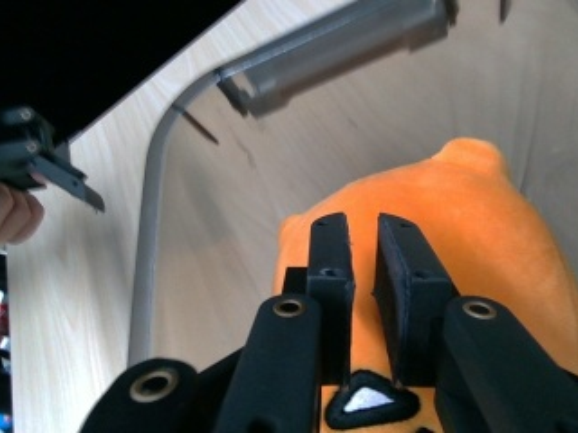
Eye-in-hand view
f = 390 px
<question>Tell me the distance from the viewpoint to pixel (335, 316). Reply in plain English.</question>
<answer>Pixel (335, 316) appears at a camera distance of 3.0 inches.</answer>
<question>The toy near (490, 235) — depth? Reply in plain English.</question>
<answer>Seen from the camera, the toy near (490, 235) lies at a depth of 4.3 inches.</answer>
<question>what depth is pixel (270, 18) at
Reply in plain English.</question>
<answer>Pixel (270, 18) sits 15.2 inches from the camera.</answer>
<question>Find the depth of pixel (210, 340). Reply in plain English.</question>
<answer>The z-distance from the camera to pixel (210, 340) is 10.5 inches.</answer>
<question>how far away is pixel (230, 183) from the camera in this shot
Reply in plain English.</question>
<answer>The distance from the camera to pixel (230, 183) is 12.5 inches.</answer>
<question>Depth estimate for pixel (232, 291), please. Reply in plain English.</question>
<answer>The distance between the lens and pixel (232, 291) is 10.8 inches.</answer>
<question>Report the depth value at pixel (353, 107). Reply in plain English.</question>
<answer>From the viewpoint of this photo, pixel (353, 107) is 11.6 inches away.</answer>
<question>What's the range from the camera to pixel (233, 244)? Reply in plain English.</question>
<answer>The camera's distance to pixel (233, 244) comes out to 11.5 inches.</answer>
